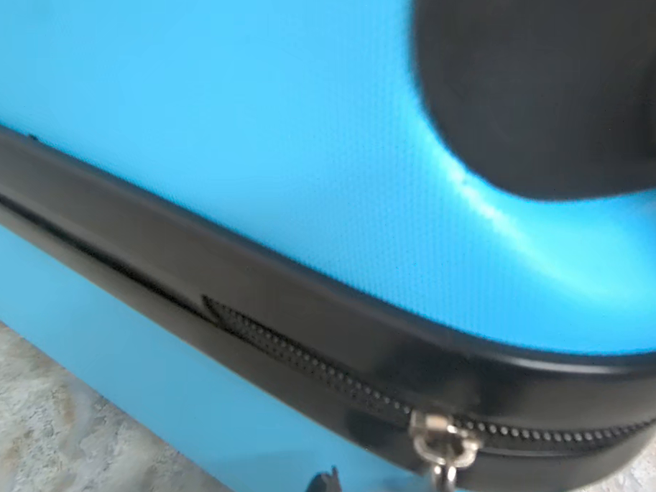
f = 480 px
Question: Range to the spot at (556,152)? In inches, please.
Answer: 2.4 inches

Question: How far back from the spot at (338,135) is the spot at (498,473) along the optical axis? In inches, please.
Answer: 1.0 inches

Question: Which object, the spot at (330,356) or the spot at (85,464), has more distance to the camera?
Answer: the spot at (85,464)

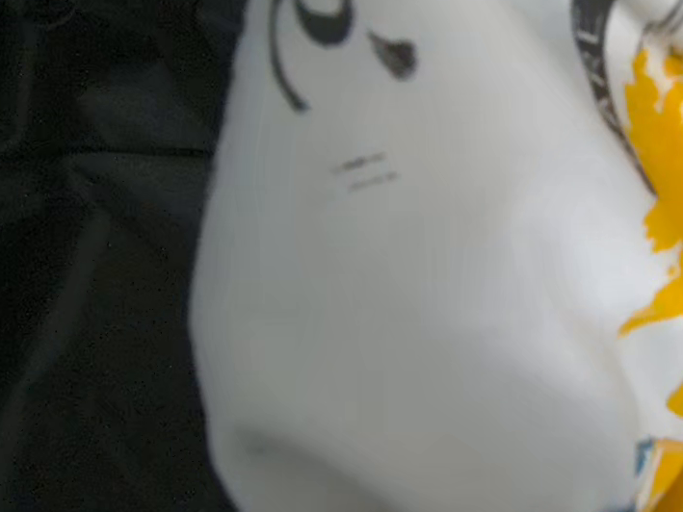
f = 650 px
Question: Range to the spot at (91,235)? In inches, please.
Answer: 14.2 inches

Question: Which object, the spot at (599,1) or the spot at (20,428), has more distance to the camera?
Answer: the spot at (20,428)

